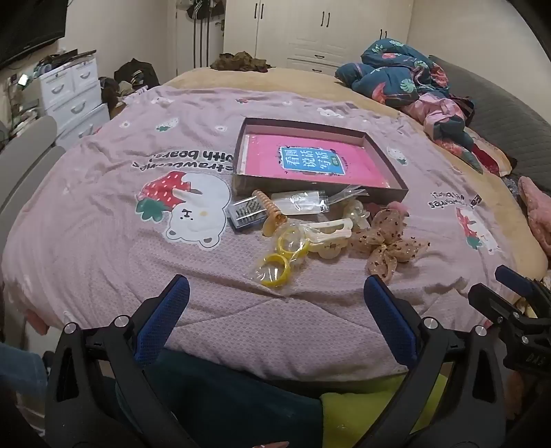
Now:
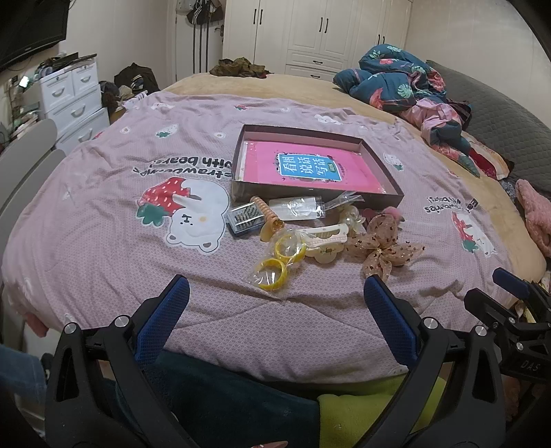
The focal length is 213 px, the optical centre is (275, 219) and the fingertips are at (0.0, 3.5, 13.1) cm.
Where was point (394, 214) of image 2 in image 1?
[399, 208]
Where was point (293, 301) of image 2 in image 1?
[297, 298]
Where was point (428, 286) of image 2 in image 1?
[433, 283]
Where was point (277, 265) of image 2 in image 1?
[280, 261]
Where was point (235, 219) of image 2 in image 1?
[237, 214]
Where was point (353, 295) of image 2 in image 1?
[358, 292]
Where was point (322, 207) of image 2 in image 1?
[325, 202]
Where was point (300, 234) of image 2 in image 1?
[304, 229]
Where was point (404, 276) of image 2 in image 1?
[409, 273]
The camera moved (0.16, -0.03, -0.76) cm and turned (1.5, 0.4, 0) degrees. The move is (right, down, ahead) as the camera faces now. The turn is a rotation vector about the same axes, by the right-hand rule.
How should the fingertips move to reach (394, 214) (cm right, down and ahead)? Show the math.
Same point in image 1: (399, 208)
Lens distortion: too large to triangulate
Depth by eye ≈ 30.5 cm
Right of the camera ≈ 19.3 cm
Down from the camera ≈ -0.9 cm
From the fingertips = (right, down, depth) - fingertips = (19.3, -0.9, 30.5) - (0.0, 3.5, 13.1) = (19.3, -4.4, 17.4) cm
Would the fingertips close on that exact spot? no
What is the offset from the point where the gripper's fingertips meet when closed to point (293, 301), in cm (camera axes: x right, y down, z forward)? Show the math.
Same point in image 1: (297, 298)
Lens distortion: small
Without the rotation = (297, 298) rotated by (-1.5, -0.4, 0) degrees = (296, 304)
Parallax in x = 296 - 293 = 3 px, too small to triangulate
Depth by eye ≈ 22.1 cm
Right of the camera ≈ 2.0 cm
Down from the camera ≈ 9.0 cm
From the fingertips = (right, down, depth) - fingertips = (2.0, 9.0, 22.1) - (0.0, 3.5, 13.1) = (2.0, 5.5, 9.0) cm
Would the fingertips close on that exact spot? no
